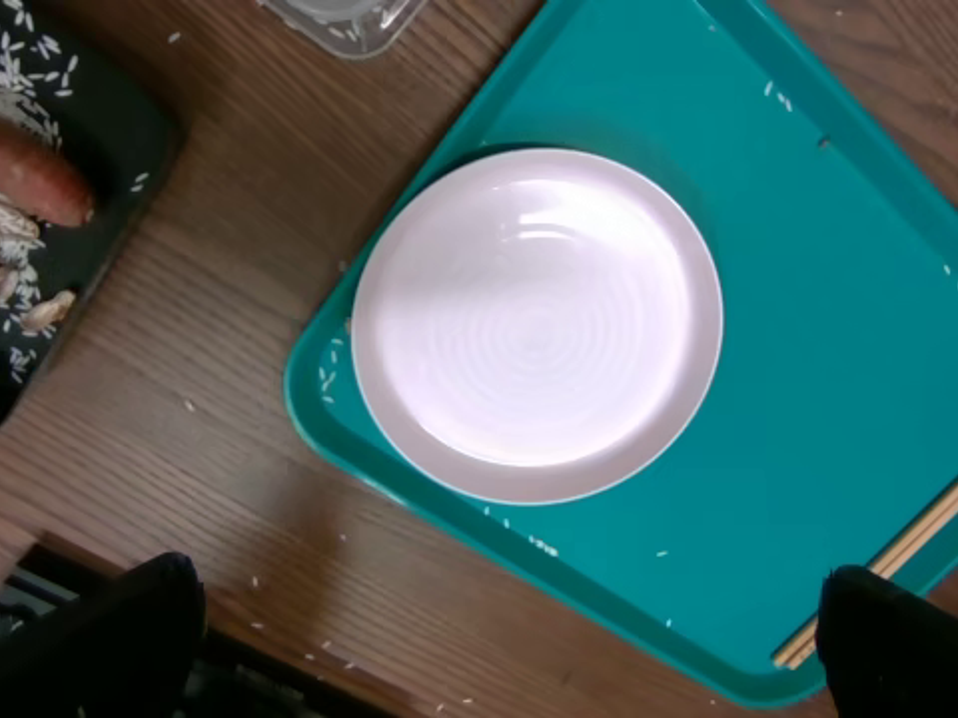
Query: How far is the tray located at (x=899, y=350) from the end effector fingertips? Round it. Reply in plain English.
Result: Right now, the tray located at (x=899, y=350) is 0.36 metres from the gripper tips.
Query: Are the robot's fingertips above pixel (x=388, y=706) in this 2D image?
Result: Yes.
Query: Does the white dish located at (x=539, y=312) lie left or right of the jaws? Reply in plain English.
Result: With the gripper as reference, the white dish located at (x=539, y=312) sits to the right.
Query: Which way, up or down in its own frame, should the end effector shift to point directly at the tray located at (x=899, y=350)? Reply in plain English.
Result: To aim directly at the tray located at (x=899, y=350), the end effector must shift, in its own frame, down.
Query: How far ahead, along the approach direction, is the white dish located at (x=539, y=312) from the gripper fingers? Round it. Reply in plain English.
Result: Depth-wise, along the approach, the white dish located at (x=539, y=312) lies in front of the fingers by 0.24 metres.
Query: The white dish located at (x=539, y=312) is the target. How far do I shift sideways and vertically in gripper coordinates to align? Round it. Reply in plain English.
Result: To center the white dish located at (x=539, y=312) on the tool axis, the gripper moves 0.01 metres to the right and 0.05 metres down.
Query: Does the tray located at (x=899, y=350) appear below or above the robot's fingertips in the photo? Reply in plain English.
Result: The tray located at (x=899, y=350) appears above the robot's fingertips in the photo.
